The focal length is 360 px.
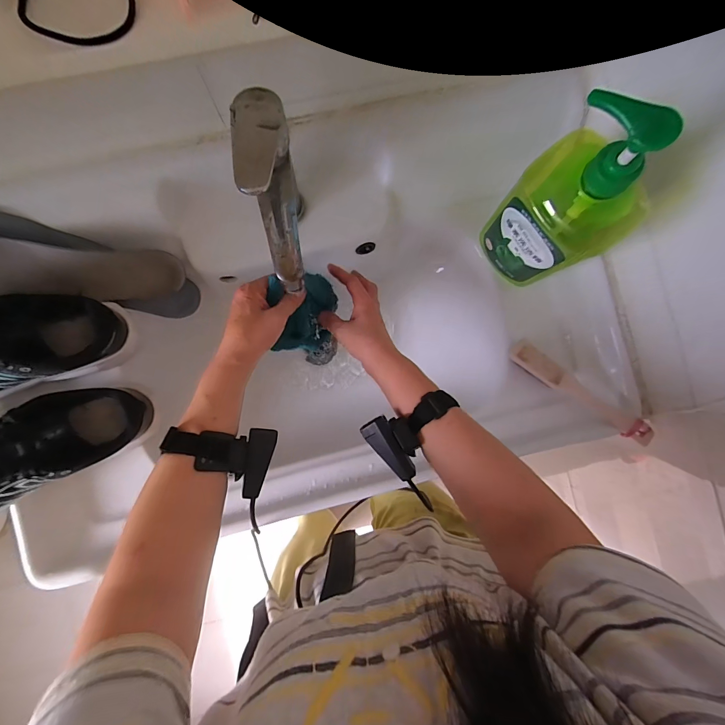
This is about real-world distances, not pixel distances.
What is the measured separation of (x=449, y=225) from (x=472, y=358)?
21.3 cm

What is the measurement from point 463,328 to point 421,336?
0.074 meters

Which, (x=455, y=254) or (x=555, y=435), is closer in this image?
(x=555, y=435)

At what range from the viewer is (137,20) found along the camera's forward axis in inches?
7.94

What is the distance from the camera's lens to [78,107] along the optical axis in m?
0.390

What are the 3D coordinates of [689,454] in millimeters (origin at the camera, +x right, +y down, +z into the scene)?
(437, 123, 478)

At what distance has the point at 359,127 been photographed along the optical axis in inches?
18.05

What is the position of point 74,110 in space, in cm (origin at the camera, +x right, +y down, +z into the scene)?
(-31.5, -27.6, 39.1)

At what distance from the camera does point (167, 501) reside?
0.300 m

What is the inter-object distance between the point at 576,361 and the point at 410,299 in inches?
10.65

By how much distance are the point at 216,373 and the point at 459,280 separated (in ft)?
1.314

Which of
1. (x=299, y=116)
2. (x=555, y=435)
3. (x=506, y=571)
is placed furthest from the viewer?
(x=555, y=435)

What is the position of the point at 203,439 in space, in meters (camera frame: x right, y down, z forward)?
(-0.147, 0.071, 0.328)

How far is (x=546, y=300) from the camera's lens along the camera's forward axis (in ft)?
1.671

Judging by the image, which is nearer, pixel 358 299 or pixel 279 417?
pixel 358 299

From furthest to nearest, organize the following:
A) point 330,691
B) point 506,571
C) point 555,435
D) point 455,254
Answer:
point 455,254 > point 555,435 > point 506,571 > point 330,691

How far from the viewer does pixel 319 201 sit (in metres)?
0.497

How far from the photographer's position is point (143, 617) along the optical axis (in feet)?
0.857

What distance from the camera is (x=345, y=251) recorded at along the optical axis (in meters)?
0.543

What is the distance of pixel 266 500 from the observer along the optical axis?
1.547 feet

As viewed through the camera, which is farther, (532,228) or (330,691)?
(532,228)

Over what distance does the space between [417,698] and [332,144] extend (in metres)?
0.539

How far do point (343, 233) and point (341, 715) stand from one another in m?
0.510
